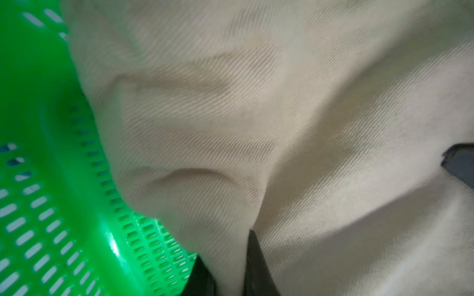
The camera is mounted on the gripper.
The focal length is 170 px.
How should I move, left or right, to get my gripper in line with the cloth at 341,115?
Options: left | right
right
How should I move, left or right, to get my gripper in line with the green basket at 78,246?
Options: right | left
left
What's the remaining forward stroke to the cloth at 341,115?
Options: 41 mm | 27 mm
27 mm
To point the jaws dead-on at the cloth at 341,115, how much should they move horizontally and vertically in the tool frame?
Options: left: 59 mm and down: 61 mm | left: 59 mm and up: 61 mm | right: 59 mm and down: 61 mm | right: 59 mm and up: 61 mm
right: 59 mm and up: 61 mm
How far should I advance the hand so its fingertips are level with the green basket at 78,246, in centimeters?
1.2 cm
